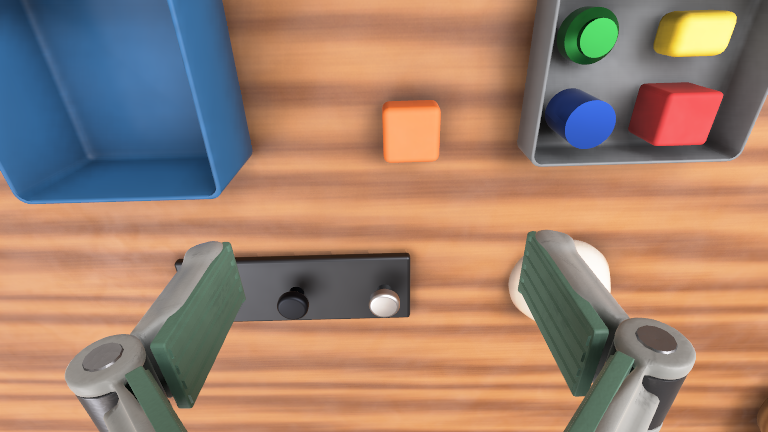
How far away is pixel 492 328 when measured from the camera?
49.7cm

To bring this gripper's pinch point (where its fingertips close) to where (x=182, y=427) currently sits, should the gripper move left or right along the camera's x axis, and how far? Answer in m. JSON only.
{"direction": "left", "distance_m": 0.037}

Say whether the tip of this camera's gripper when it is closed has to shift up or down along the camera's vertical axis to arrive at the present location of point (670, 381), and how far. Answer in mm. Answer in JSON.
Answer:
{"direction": "down", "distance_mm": 18}

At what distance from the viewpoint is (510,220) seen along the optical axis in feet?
1.38

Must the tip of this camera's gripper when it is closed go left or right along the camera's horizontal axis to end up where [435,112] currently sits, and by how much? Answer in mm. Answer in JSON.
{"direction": "right", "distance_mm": 45}

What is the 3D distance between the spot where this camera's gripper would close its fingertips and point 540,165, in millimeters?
253

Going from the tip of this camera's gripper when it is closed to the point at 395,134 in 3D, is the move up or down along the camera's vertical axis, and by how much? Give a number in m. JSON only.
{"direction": "up", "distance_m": 0.087}

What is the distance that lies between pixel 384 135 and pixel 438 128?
0.154 ft

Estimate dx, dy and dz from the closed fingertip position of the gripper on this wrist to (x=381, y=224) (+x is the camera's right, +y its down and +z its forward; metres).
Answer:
(-0.001, -0.008, 0.286)

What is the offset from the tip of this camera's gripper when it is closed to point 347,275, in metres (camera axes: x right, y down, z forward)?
(-0.039, 0.050, 0.304)

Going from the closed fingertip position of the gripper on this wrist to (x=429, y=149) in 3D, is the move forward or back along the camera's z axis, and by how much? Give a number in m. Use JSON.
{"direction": "forward", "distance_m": 0.211}

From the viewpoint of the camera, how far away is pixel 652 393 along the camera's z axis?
3.34 inches

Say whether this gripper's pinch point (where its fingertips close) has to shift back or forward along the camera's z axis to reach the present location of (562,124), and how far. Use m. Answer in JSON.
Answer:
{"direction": "forward", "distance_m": 0.189}

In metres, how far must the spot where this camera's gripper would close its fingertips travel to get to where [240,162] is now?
0.25

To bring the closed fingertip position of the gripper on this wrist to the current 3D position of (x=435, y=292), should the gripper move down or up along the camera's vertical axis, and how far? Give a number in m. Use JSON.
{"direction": "down", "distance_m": 0.074}

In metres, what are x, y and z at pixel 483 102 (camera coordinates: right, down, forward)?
(0.090, -0.103, 0.358)

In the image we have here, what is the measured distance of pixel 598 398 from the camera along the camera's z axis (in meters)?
0.08

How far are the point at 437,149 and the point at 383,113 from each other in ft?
0.19

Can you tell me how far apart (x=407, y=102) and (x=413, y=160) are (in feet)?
0.17

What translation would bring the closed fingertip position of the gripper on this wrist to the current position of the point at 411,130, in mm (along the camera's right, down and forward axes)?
(25, -90, 202)
